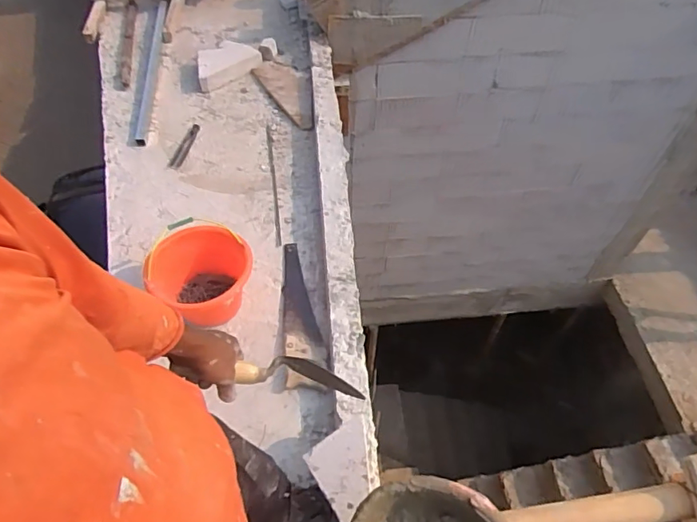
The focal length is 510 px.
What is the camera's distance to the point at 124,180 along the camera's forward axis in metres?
1.842

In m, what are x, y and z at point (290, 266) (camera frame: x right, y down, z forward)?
(-0.185, 0.017, 1.640)

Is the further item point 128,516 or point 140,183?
point 140,183

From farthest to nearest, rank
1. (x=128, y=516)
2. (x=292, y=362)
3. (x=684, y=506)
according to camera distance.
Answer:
(x=684, y=506) > (x=292, y=362) > (x=128, y=516)

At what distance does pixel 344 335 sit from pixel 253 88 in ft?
4.060

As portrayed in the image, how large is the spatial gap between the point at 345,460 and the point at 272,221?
0.872 metres

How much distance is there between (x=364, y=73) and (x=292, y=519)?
1905 mm

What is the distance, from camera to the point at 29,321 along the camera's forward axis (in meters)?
0.240

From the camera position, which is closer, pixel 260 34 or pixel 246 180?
pixel 246 180

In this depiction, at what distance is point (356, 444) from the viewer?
1177mm

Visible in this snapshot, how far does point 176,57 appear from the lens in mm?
2245

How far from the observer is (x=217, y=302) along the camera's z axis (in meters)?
1.408

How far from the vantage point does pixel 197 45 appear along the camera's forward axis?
7.642 feet

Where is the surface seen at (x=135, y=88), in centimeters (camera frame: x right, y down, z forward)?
(-89.2, -72.5, 215.3)

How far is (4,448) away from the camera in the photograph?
0.206 m

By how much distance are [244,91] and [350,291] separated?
110.2cm

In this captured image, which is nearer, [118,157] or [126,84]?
[118,157]

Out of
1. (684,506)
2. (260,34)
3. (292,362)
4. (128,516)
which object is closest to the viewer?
(128,516)

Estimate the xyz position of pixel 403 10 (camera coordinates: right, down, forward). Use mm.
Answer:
(226, -1036, 2127)

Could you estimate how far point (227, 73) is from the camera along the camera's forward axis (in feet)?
7.014

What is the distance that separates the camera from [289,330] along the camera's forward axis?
1.503 m

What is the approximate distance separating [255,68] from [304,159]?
58.0cm

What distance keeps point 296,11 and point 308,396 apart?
1.815m
